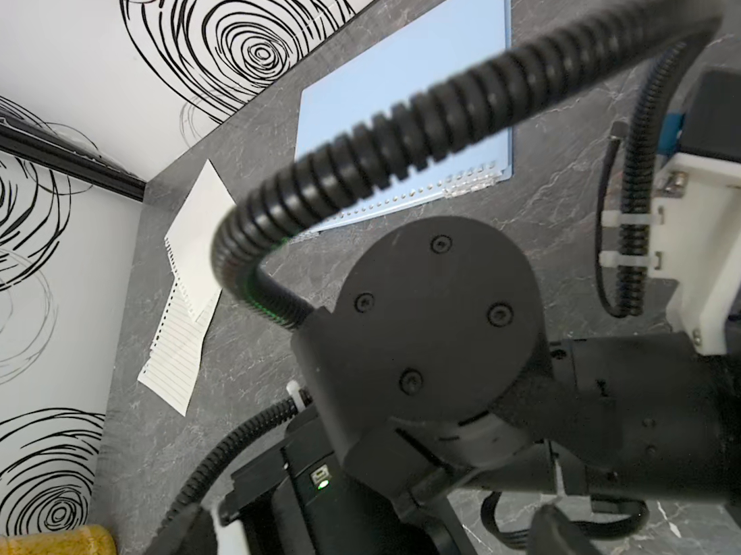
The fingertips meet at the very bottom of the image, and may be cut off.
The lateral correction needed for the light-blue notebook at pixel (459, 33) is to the right.
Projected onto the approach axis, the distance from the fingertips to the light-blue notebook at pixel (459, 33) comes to 387 mm.
